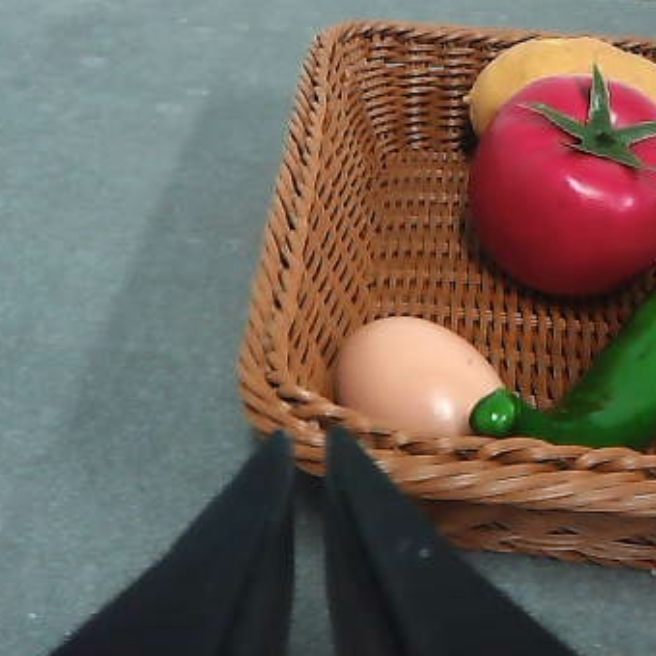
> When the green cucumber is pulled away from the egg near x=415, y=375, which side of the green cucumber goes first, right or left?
Right
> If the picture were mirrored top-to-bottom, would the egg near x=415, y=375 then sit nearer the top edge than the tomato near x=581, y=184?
Yes
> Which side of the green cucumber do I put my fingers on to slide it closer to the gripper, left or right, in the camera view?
Right
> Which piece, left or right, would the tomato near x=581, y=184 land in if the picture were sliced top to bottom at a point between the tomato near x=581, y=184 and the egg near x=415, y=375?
Right
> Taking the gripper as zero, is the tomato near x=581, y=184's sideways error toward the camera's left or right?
Right
